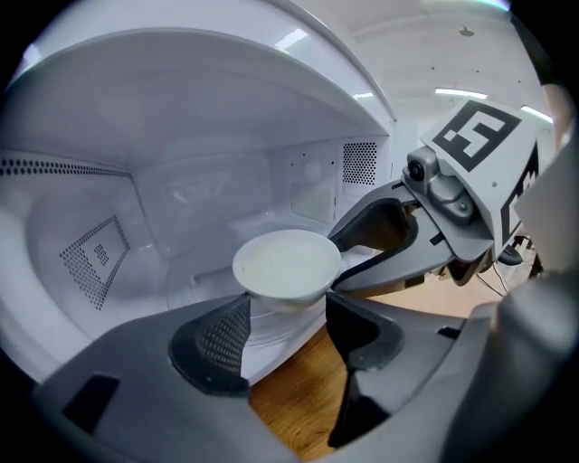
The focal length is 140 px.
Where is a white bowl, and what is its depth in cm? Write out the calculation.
Location: (288, 265)
Edge pixels: (232, 261), (335, 278)
Apparent span = √((335 − 232)² + (278 − 261)²) = 104 px
Actual span ≈ 8.4 cm
Distance from the camera = focal length × actual span / apparent span = 140 × 8.4 / 104 = 11.3 cm
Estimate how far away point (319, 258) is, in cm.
11.5
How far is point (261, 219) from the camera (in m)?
0.352
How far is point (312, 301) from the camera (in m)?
0.089
